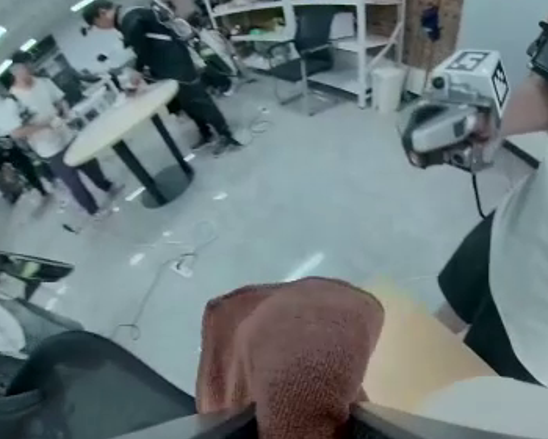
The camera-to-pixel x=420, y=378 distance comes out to 1.0ft.
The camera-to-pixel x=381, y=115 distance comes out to 7.4ft.
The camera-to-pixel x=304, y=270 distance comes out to 4.4ft.
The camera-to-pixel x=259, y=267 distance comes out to 4.6ft.
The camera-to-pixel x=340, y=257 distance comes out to 4.4ft.
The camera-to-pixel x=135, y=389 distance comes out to 0.9ft.
